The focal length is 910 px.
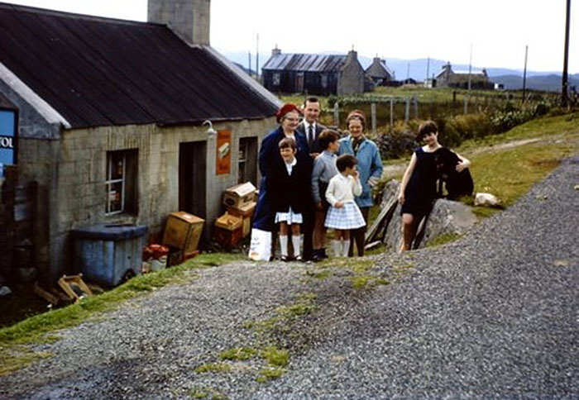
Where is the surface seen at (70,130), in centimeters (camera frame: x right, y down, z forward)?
(-364, -115, 1514)

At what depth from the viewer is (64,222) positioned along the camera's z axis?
1523 centimetres

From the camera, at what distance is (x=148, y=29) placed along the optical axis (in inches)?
922

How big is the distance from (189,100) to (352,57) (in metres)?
52.4

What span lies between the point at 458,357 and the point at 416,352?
0.33 m

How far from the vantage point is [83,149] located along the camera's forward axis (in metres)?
15.5

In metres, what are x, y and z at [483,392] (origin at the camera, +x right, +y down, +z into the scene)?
(1.32, 1.32, 6.20)

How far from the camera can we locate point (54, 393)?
6.31 meters

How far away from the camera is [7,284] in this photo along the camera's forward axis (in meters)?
14.6

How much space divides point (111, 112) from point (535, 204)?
7887 mm

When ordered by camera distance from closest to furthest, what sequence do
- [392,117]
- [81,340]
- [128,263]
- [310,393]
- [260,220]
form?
[310,393], [81,340], [260,220], [128,263], [392,117]

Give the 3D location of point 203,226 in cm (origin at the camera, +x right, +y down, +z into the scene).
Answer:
(-190, 60, 2022)

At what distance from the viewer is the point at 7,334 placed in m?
8.01

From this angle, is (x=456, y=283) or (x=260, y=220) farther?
(x=260, y=220)

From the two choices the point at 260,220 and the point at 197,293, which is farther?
the point at 260,220

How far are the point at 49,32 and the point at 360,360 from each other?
13.7 meters

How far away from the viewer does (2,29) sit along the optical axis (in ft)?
56.5

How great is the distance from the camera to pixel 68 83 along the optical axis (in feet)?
55.3

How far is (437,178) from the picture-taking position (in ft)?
40.9

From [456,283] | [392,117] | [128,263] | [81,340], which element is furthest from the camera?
[392,117]

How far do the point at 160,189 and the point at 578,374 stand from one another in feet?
42.0

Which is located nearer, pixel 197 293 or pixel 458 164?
pixel 197 293

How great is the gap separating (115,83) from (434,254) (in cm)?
991
